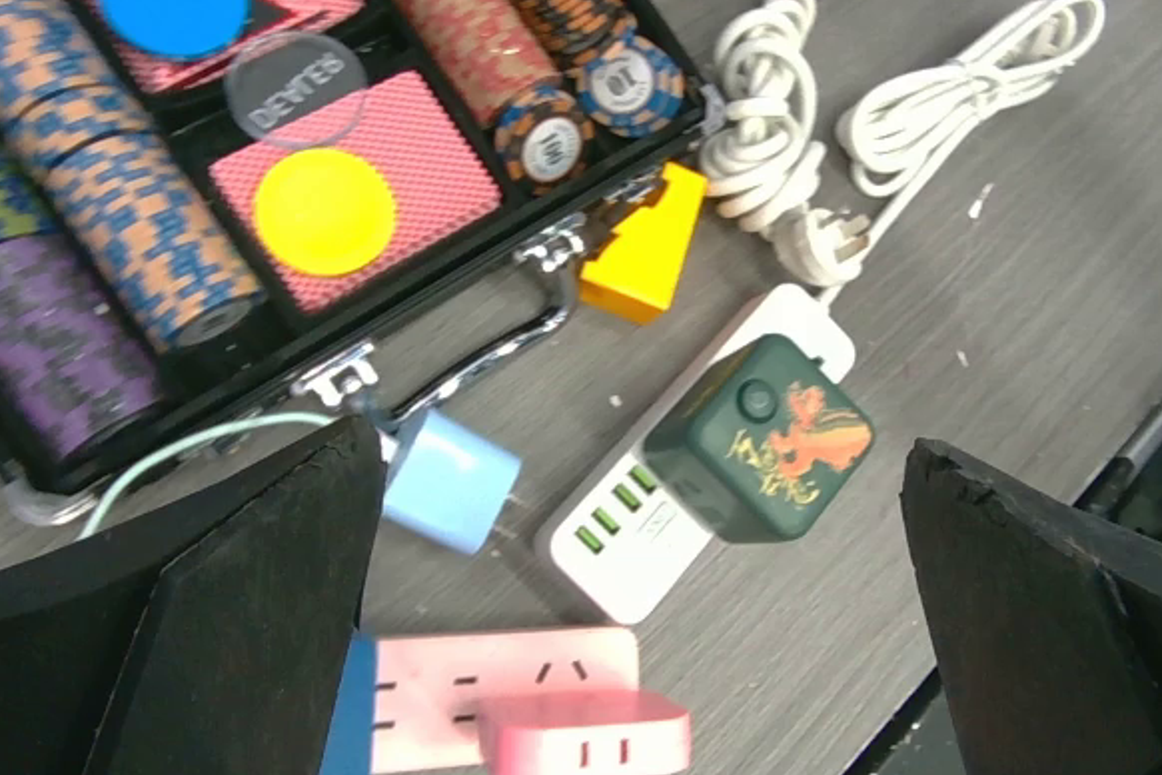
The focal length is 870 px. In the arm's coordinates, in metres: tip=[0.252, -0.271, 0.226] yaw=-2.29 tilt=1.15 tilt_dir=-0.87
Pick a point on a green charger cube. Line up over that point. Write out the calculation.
Green charger cube: pixel (753, 450)
Going straight down, the gripper lands at: (486, 513)
Offset right in the image ~ 0.079 m
Offset up in the image ~ 0.020 m
Image right, in the arm's axes = (cos(yaw), sin(yaw)) = (cos(-2.29), sin(-2.29)) = (-0.659, -0.752)
Image up, in the arm's axes = (-sin(yaw), cos(yaw)) = (0.752, -0.659)
Move = offset right * image right + offset up * image up = 0.079 * (-0.659, -0.752) + 0.020 * (0.752, -0.659) = (-0.037, -0.073) m
Target = tip + move = (0.252, -0.271) + (-0.037, -0.073) = (0.215, -0.344) m
Distance to move = sqrt((-0.037)**2 + (-0.073)**2) = 0.082 m
Lined up before moving (within 0.02 m)? 0.082 >= 0.02, so no
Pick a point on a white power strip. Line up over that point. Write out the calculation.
White power strip: pixel (623, 540)
Going straight down, the gripper lands at: (486, 513)
Offset right in the image ~ 0.053 m
Offset up in the image ~ -0.008 m
Image right, in the arm's axes = (cos(yaw), sin(yaw)) = (cos(-2.29), sin(-2.29)) = (-0.659, -0.752)
Image up, in the arm's axes = (-sin(yaw), cos(yaw)) = (0.752, -0.659)
Move = offset right * image right + offset up * image up = 0.053 * (-0.659, -0.752) + (-0.008) * (0.752, -0.659) = (-0.041, -0.035) m
Target = tip + move = (0.252, -0.271) + (-0.041, -0.035) = (0.211, -0.306) m
Distance to move = sqrt((-0.041)**2 + (-0.035)**2) = 0.054 m
Lined up before moving (within 0.02 m)? 0.054 >= 0.02, so no
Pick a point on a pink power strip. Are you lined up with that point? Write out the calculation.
Pink power strip: pixel (524, 704)
Going straight down, the gripper lands at: (486, 513)
Offset right in the image ~ 0.013 m
Offset up in the image ~ -0.065 m
Image right, in the arm's axes = (cos(yaw), sin(yaw)) = (cos(-2.29), sin(-2.29)) = (-0.659, -0.752)
Image up, in the arm's axes = (-sin(yaw), cos(yaw)) = (0.752, -0.659)
Move = offset right * image right + offset up * image up = 0.013 * (-0.659, -0.752) + (-0.065) * (0.752, -0.659) = (-0.057, 0.033) m
Target = tip + move = (0.252, -0.271) + (-0.057, 0.033) = (0.195, -0.238) m
Distance to move = sqrt((-0.057)**2 + 0.033**2) = 0.066 m
Lined up (within 0.02 m)? 0.066 >= 0.02, so no
